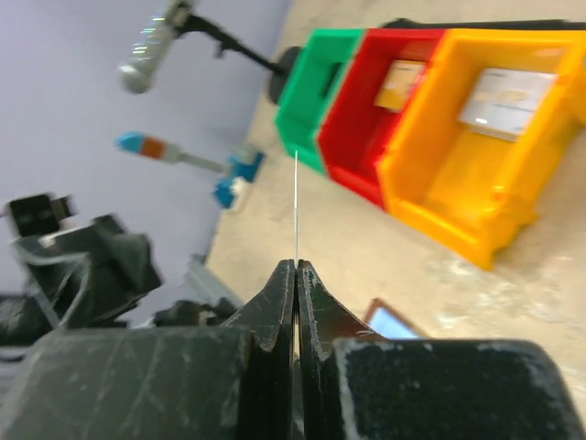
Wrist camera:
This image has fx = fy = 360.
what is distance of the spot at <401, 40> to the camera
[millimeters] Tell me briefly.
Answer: Estimated at 375 millimetres.
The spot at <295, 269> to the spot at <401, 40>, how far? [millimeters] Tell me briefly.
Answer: Estimated: 340 millimetres.
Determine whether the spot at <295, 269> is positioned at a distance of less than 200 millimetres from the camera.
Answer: yes
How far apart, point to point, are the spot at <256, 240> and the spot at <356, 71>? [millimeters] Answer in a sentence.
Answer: It comes to 338 millimetres.
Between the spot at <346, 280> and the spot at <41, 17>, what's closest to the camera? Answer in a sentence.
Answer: It looks like the spot at <346, 280> is nearer.
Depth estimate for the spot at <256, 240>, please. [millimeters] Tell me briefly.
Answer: Close to 645 millimetres.
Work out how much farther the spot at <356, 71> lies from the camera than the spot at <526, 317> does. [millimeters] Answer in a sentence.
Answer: The spot at <356, 71> sits 124 millimetres further back.
